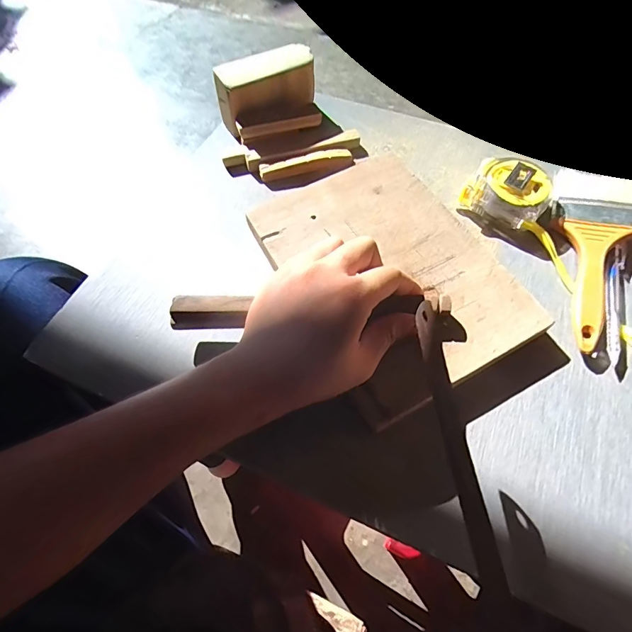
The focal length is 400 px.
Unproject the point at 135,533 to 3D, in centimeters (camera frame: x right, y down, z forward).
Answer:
(-15.4, 18.6, 33.8)

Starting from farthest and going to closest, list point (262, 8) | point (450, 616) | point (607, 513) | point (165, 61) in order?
1. point (262, 8)
2. point (165, 61)
3. point (450, 616)
4. point (607, 513)

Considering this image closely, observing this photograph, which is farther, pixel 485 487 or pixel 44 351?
pixel 44 351

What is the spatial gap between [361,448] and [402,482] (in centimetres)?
3.3

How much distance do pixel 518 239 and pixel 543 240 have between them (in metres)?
0.020

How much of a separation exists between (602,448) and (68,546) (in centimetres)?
34.5

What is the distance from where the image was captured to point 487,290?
1.017ft

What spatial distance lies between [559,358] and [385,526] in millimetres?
182

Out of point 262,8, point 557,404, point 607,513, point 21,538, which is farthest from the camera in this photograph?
point 262,8

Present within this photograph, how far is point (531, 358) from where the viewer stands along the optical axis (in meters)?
0.304

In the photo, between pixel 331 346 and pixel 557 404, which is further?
pixel 557 404

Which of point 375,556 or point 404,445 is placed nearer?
point 404,445

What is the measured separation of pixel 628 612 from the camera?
22.5 cm

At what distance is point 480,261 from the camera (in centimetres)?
32.3

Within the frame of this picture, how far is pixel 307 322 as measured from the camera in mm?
242

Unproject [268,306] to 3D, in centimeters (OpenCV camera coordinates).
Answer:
(-3.1, -0.6, 25.6)

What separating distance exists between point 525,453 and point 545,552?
0.058m

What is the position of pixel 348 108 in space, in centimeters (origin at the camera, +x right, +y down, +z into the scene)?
(3.7, -23.9, 45.5)

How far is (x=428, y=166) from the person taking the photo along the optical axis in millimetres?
405

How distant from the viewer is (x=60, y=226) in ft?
3.960

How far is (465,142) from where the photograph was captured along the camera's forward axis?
1.382 ft

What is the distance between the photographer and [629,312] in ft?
1.050

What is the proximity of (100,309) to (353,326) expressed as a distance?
223mm
